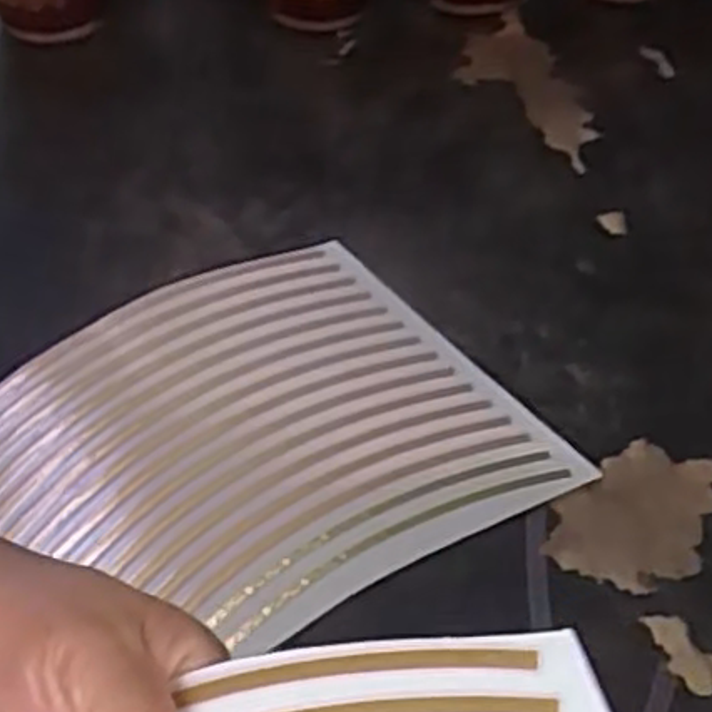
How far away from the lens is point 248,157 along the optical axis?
26.54 inches

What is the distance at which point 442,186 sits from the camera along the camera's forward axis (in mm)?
667

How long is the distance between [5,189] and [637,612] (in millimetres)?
424

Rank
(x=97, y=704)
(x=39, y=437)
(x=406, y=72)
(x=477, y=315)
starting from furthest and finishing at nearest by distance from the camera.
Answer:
1. (x=406, y=72)
2. (x=477, y=315)
3. (x=39, y=437)
4. (x=97, y=704)

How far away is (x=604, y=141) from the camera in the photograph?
2.234 feet

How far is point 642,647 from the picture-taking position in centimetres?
46.3

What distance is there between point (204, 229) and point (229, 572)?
0.717ft

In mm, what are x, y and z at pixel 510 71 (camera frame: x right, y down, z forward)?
(94, -176, 724)

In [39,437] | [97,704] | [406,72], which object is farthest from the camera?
[406,72]

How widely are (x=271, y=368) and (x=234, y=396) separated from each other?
0.084 feet

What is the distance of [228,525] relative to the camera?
498 millimetres

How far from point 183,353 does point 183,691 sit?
0.915ft

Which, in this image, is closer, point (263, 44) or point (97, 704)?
point (97, 704)

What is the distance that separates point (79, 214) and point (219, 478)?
8.06 inches

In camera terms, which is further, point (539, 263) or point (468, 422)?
point (539, 263)

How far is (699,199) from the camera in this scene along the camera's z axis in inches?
25.81

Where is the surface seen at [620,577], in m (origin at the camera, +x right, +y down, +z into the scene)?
(0.113, 0.096, 0.481)

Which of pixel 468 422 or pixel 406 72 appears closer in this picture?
pixel 468 422

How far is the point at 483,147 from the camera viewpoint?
2.260ft

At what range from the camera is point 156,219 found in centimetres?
62.7

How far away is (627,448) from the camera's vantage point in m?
0.522

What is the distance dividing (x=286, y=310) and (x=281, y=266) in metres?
0.031

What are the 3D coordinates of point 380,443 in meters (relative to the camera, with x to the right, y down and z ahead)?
(0.011, 0.042, 0.522)
